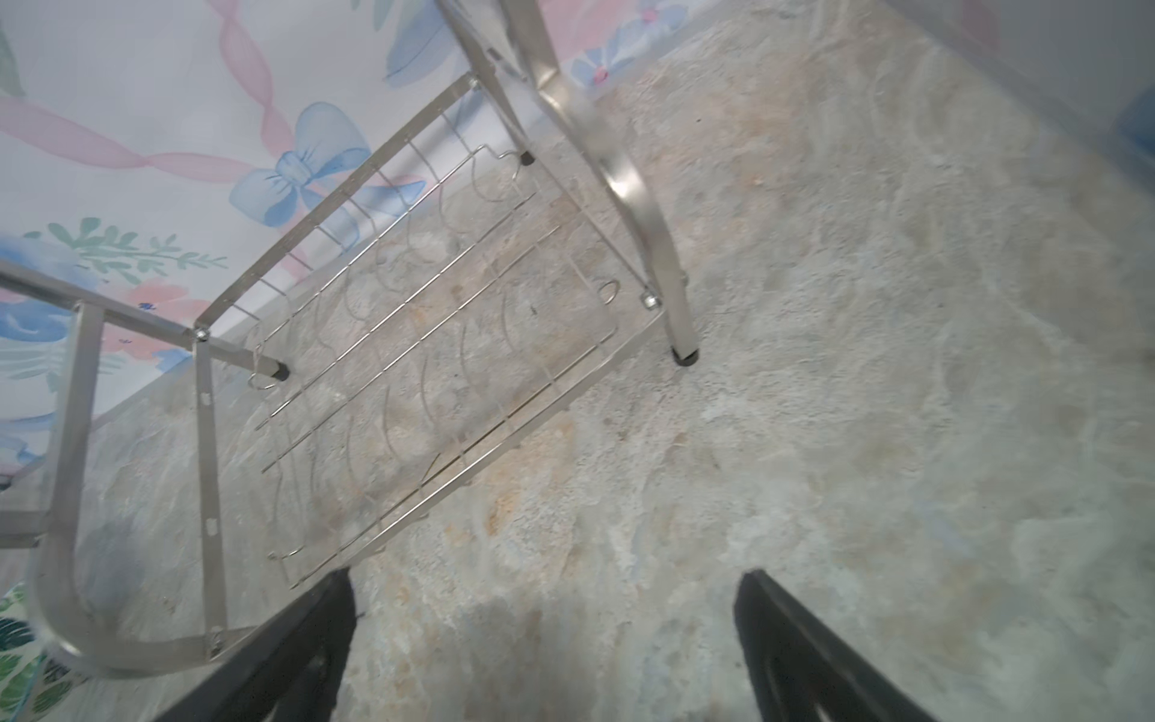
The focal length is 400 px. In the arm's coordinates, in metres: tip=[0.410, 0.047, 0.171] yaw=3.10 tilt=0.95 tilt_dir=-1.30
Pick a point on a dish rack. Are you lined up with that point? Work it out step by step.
Dish rack: pixel (463, 322)
Spot straight below the gripper: (650, 567)
Offset right in the picture ≈ -0.135 m
Offset up in the picture ≈ 0.173 m
Picture right, in the arm's axes = (cos(yaw), sin(yaw)) = (cos(3.10), sin(3.10)) = (-0.999, 0.042)
Picture up, in the arm's axes = (-sin(yaw), cos(yaw)) = (-0.042, -0.999)
Move = offset right × picture right + offset up × picture up = -0.135 × (-0.999, 0.042) + 0.173 × (-0.042, -0.999) = (0.128, -0.178) m
Goal = tip + move = (0.410, 0.047) + (0.128, -0.178) = (0.538, -0.131) m
Distance to move = √(0.128² + (-0.178)²) = 0.219 m
Lined up (within 0.02 m)? 0.219 ≥ 0.02, so no
